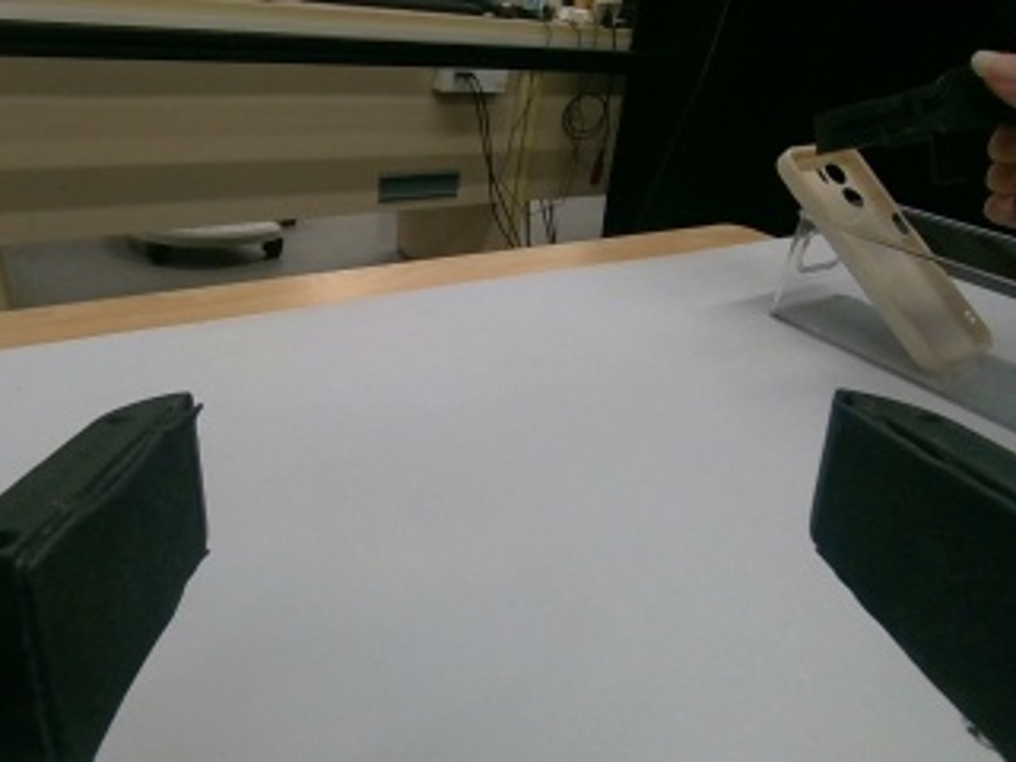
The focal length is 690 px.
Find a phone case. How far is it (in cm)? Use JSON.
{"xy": [928, 315], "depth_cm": 40.5}
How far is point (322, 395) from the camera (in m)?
0.340
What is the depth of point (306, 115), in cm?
140.4
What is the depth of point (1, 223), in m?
1.246
